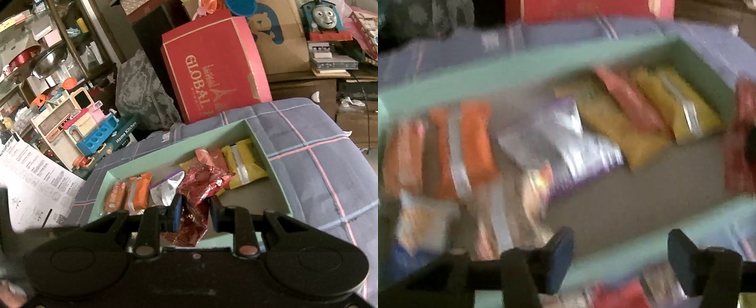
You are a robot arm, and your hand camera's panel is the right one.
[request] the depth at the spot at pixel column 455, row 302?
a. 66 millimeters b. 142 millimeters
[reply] a.
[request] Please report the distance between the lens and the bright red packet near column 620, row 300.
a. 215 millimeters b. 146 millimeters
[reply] a.
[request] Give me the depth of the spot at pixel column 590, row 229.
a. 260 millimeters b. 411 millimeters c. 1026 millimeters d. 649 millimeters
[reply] a.
